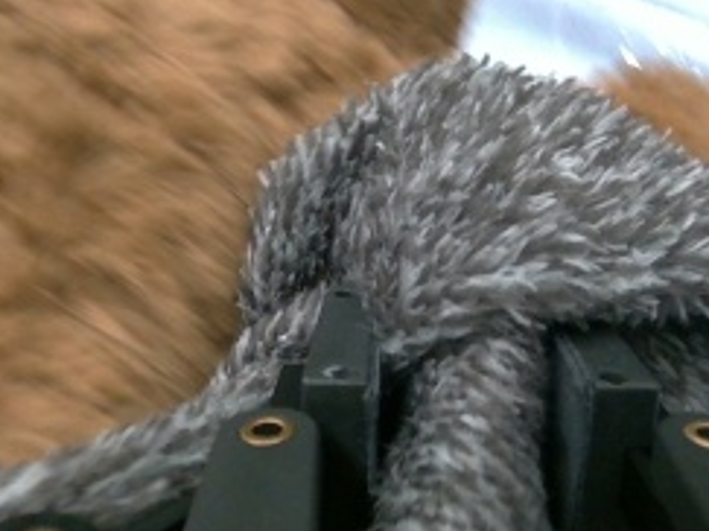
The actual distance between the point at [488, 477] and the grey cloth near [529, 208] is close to 3.9 cm.
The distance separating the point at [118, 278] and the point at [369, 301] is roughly 7.1 cm.
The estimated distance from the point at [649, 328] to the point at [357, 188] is 5.1 cm.
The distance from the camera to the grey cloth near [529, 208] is 9.1 cm.
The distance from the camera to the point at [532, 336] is 8.4 cm.
